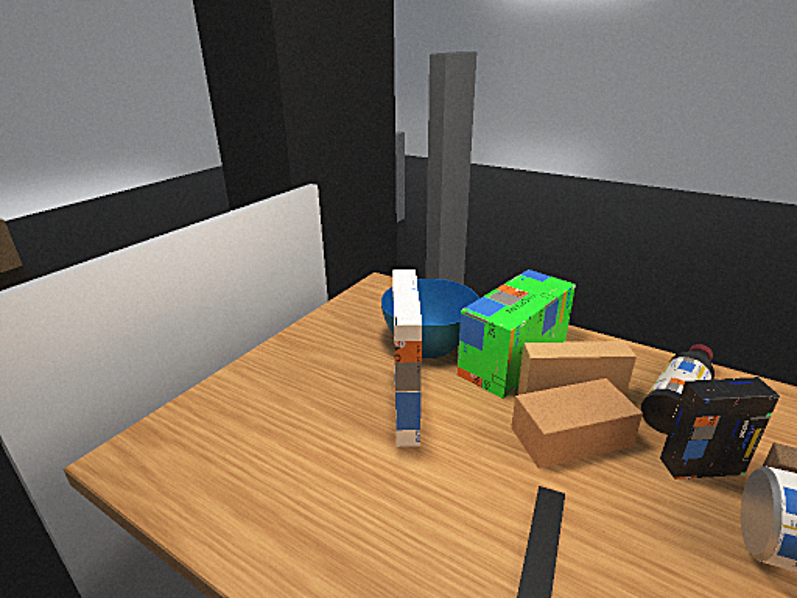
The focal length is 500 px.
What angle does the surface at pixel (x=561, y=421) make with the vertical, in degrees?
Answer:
Roughly 89°.
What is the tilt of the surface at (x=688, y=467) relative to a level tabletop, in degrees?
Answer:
Roughly 90°.
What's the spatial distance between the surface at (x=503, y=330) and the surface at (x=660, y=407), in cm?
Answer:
Roughly 20.9 centimetres.
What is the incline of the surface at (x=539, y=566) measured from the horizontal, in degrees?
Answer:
Roughly 0°.
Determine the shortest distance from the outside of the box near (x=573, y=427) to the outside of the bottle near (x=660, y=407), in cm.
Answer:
Roughly 3.2 centimetres.
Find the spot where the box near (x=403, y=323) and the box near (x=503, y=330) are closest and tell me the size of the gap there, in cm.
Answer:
Roughly 6.2 centimetres.
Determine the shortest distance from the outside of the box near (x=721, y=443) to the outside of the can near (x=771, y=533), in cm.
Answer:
Roughly 4.0 centimetres.
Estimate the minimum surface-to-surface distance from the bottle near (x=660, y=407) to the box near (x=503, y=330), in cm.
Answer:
Roughly 14.5 centimetres.
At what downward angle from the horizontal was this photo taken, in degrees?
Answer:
Roughly 28°.
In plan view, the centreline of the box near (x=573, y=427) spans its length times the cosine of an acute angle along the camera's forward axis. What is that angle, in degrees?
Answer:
Roughly 75°.
